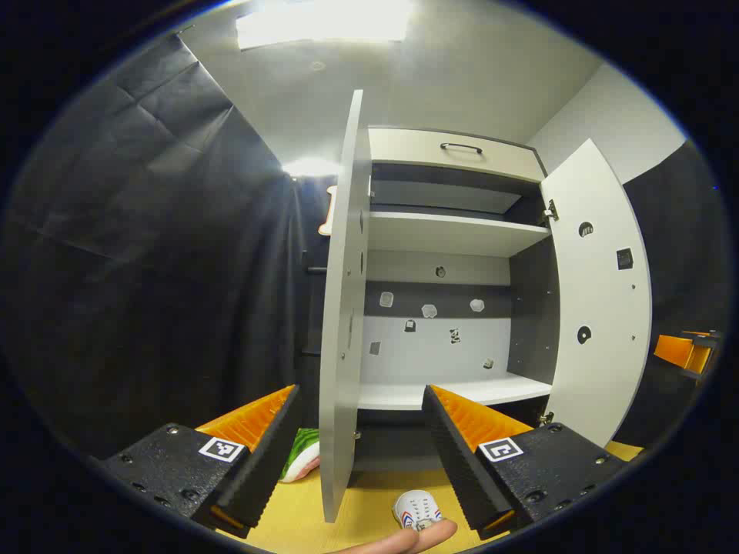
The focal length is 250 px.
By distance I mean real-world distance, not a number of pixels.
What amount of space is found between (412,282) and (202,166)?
0.73m

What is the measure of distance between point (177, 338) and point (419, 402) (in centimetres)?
60.0

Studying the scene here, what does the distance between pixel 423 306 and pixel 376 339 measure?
169mm

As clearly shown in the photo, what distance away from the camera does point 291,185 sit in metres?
1.06

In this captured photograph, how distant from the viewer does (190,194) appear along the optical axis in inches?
19.22

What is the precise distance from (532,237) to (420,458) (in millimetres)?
655

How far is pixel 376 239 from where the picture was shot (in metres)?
0.62

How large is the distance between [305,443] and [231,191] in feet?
2.92

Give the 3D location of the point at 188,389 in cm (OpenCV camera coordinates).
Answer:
(-49.4, 35.2, 46.9)

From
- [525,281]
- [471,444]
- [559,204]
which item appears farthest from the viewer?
[525,281]

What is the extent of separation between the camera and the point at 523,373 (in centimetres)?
52.1

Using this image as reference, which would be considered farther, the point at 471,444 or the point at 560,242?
the point at 560,242

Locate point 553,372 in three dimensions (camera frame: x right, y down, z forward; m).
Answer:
(0.413, 0.241, 0.392)

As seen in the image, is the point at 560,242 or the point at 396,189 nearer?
the point at 560,242

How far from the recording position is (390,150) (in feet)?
1.70

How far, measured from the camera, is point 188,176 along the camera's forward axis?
46.5 cm

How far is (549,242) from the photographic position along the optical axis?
18.76 inches

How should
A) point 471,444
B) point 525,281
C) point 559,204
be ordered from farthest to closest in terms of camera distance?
point 525,281 → point 559,204 → point 471,444

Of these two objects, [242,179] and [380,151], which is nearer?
[380,151]

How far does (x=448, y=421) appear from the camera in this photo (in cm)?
10.1

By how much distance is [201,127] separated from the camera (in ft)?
1.48

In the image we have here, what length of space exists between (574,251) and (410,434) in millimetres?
638

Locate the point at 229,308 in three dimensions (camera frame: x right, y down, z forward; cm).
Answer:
(-45.4, 11.4, 69.7)
